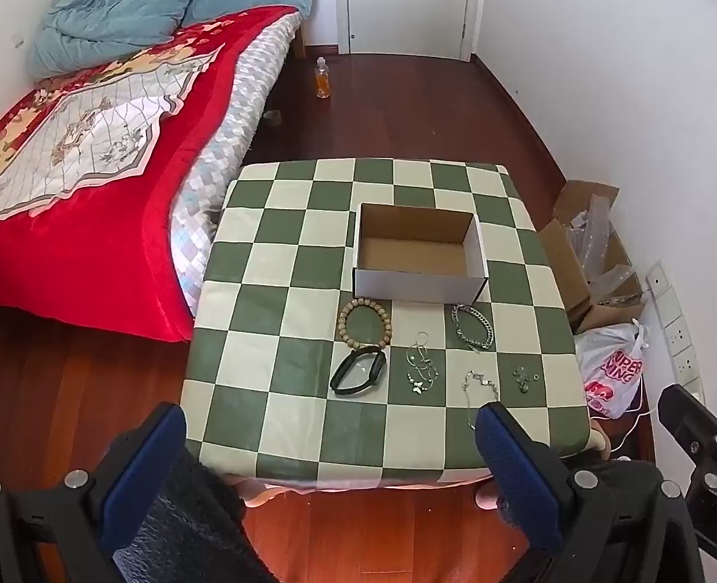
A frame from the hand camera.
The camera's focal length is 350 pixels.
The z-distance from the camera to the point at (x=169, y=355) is 89 cm.
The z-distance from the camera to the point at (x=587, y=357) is 79 cm.
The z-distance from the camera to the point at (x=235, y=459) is 37 cm.
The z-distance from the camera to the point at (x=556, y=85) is 117 cm.
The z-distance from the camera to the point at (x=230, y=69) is 87 cm.
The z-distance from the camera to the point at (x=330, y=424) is 40 cm.
